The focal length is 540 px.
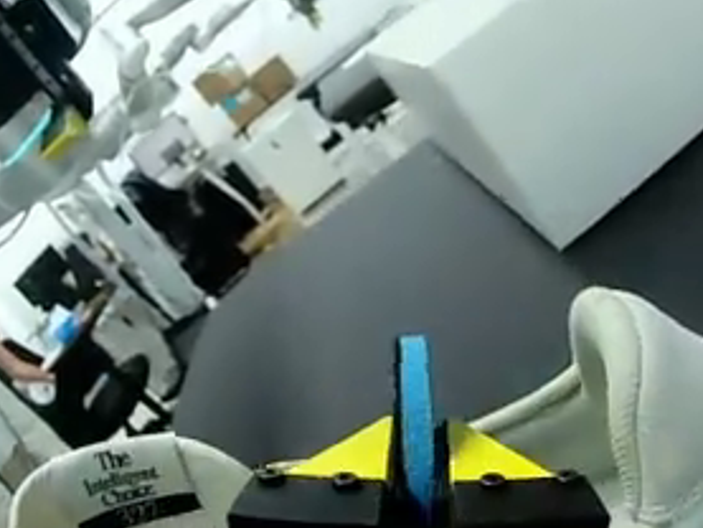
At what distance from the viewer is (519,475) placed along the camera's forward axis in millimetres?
87

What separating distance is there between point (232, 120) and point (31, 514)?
4.408m

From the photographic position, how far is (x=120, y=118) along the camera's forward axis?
1587mm

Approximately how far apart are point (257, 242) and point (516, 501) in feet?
9.803

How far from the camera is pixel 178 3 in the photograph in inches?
53.35

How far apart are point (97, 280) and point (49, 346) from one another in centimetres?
39.8

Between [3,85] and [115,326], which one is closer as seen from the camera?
[3,85]

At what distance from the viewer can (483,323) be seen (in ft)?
1.036

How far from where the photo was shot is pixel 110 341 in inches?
95.91

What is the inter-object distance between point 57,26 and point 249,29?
4.121m

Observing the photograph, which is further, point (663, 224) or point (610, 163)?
point (610, 163)

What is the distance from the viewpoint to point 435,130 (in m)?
0.486

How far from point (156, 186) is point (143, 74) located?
3033mm

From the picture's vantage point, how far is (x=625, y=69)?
0.869 ft

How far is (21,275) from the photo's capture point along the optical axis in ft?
14.663

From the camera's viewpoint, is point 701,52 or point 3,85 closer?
point 701,52

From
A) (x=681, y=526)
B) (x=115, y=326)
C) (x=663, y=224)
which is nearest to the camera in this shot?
(x=681, y=526)

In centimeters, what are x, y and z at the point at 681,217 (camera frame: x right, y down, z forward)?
(18.1, -2.4, 25.6)

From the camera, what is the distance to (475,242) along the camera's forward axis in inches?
15.42

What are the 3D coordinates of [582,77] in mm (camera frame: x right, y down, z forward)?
(126, -103, 265)

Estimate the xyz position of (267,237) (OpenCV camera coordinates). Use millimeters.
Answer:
(-472, -147, 2998)

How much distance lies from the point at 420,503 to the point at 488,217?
337 millimetres

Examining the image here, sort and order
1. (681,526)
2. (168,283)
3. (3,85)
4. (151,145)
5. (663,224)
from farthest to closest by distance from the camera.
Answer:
(151,145), (168,283), (3,85), (663,224), (681,526)
